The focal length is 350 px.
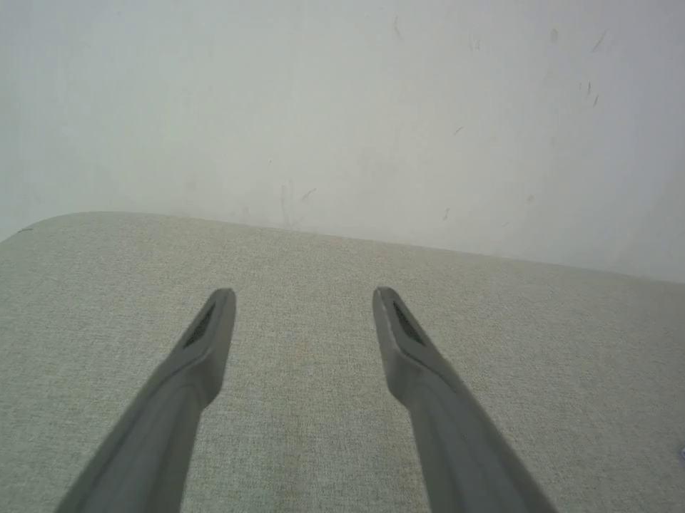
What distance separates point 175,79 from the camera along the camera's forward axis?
1.433ft

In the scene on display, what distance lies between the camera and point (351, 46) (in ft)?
1.42

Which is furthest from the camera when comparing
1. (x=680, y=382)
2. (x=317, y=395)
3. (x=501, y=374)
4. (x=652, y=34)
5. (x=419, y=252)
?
(x=652, y=34)

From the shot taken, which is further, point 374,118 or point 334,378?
point 374,118

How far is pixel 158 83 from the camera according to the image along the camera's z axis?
1.437 feet

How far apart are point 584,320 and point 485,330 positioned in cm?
11.1

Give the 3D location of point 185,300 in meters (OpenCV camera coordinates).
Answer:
(-0.123, 0.035, 0.267)

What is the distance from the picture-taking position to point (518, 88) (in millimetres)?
478

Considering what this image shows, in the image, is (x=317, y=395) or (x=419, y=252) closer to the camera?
(x=317, y=395)

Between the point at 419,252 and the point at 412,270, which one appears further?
the point at 419,252

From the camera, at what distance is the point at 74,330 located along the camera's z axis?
225 mm

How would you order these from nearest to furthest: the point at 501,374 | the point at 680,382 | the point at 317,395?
the point at 317,395 → the point at 501,374 → the point at 680,382

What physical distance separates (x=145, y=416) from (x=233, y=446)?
13.6 centimetres

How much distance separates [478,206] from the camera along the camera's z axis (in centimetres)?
58.1

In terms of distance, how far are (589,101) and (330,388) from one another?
1.757 ft

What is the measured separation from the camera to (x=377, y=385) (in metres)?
0.22

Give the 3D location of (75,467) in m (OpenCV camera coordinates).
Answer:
(-0.128, 0.102, 0.157)

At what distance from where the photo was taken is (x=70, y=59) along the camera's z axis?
41.0 centimetres

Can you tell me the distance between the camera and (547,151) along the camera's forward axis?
53.4cm

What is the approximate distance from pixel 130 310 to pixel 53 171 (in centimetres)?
41.0

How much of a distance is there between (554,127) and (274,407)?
536 mm

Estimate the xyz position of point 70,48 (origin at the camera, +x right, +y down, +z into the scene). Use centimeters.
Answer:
(-34.6, -26.7, 40.3)

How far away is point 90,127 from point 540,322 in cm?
59.7
